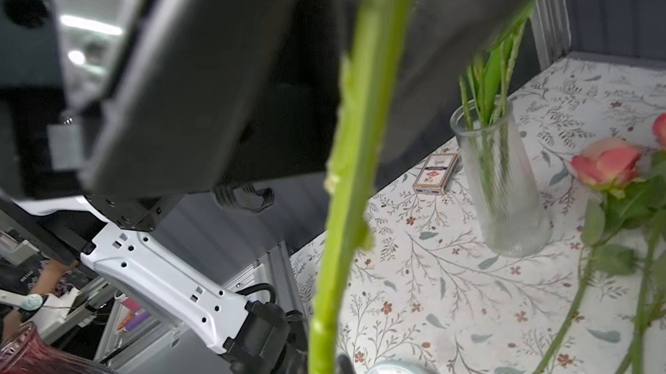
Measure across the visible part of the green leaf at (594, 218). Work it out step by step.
Physical size ≈ 5.3 cm
Opposite edges: (589, 246), (598, 202)
Size in pixels = sqrt((598 - 589)^2 + (246 - 202)^2) = 45 px
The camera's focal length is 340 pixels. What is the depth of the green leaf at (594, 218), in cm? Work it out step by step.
Depth = focal length * physical size / size in pixels = 340 * 5.3 / 45 = 40.0 cm
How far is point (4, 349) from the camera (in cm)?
61.4
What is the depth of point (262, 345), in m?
0.425
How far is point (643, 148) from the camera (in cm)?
47.4
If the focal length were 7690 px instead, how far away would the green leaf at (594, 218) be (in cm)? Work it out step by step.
Depth = focal length * physical size / size in pixels = 7690 * 5.3 / 45 = 905.7 cm
